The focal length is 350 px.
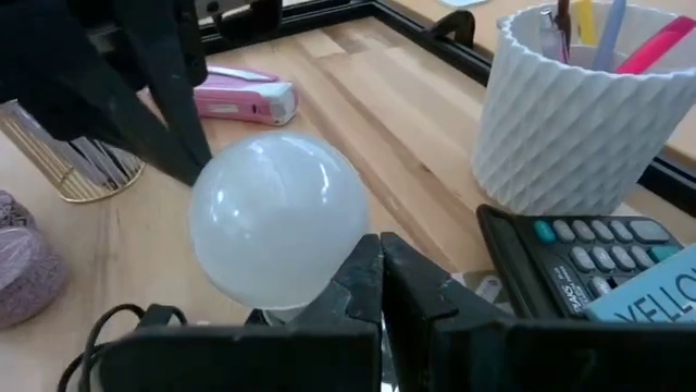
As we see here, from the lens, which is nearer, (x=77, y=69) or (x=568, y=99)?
(x=77, y=69)

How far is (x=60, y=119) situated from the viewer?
140 mm

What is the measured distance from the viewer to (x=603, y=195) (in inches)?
9.22

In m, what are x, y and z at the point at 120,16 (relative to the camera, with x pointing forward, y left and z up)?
(0.124, 0.079, 0.063)

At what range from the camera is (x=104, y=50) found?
0.14 m

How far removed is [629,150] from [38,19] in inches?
11.10

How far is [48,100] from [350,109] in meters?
0.29

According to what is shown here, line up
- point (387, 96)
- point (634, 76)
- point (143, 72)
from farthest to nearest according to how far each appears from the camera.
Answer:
point (387, 96), point (634, 76), point (143, 72)

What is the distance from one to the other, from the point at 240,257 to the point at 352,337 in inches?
2.53

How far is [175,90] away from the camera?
5.00 inches

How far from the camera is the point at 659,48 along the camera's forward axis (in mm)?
204

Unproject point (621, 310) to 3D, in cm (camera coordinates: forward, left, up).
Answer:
(17.7, -13.8, -5.7)

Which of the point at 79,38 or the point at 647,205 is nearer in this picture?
the point at 79,38

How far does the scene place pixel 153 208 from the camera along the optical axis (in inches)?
11.83

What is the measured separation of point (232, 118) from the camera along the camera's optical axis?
385mm

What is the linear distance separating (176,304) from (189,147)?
15.5 centimetres

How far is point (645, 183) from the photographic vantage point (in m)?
0.28

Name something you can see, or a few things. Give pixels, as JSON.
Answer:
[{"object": "glass", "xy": [343, 235]}]
